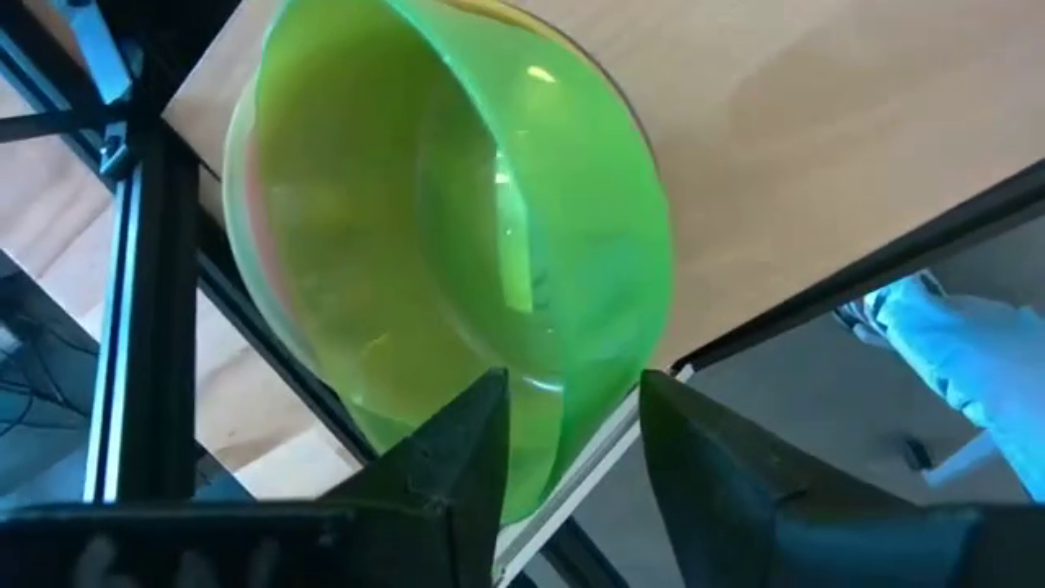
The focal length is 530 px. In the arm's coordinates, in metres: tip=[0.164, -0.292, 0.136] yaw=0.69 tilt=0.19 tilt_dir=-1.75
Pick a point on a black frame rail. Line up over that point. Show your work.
Black frame rail: at (133, 245)
Where the gripper would land: (593, 233)
Offset right in the image ≈ -0.156 m
Offset up in the image ≈ 0.002 m
Image right, in the arm's axes = (cos(yaw), sin(yaw)) = (cos(0.69), sin(0.69)) = (0.771, 0.637)
Image up, in the arm's axes = (-sin(yaw), cos(yaw)) = (-0.637, 0.771)
Move = offset right · image right + offset up · image up = -0.156 · (0.771, 0.637) + 0.002 · (-0.637, 0.771) = (-0.122, -0.098) m
Target = tip + move = (0.164, -0.292) + (-0.122, -0.098) = (0.042, -0.390) m
Distance to move = √((-0.122)² + (-0.098)²) = 0.156 m
Lined up before the move (within 0.02 m)? 0.156 ≥ 0.02, so no
